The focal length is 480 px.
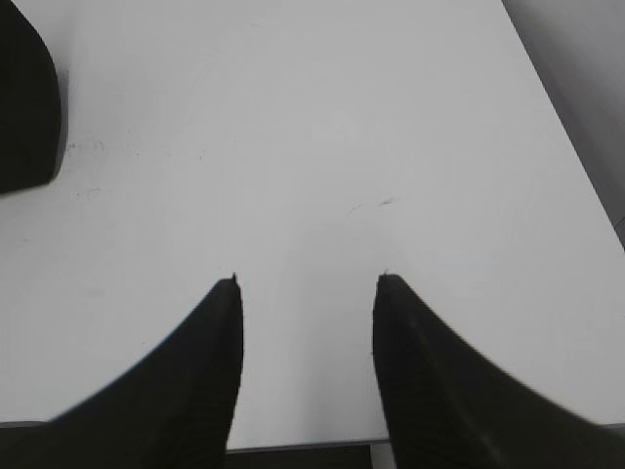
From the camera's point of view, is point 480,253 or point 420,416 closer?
point 420,416

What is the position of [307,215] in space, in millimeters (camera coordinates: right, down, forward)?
(-6, -1, 385)

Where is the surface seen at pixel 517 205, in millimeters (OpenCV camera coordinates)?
(161, -9, 383)

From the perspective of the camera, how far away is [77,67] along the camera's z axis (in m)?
0.489

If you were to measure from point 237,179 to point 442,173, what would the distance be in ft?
0.568

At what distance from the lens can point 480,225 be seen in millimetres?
375

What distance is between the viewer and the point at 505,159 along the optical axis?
0.408m

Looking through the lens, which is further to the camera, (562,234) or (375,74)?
(375,74)

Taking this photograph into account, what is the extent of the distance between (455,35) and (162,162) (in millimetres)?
319

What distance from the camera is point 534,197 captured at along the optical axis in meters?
0.387

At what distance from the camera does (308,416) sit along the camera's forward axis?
1.003 ft

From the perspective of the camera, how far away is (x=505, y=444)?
5.8cm

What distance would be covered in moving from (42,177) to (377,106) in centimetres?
29.8

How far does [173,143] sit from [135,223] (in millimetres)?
86

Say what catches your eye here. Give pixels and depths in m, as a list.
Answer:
- bag (24, 107): 0.382 m

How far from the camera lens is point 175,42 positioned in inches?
19.87

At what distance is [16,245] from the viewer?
381 millimetres

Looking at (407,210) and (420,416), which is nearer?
(420,416)
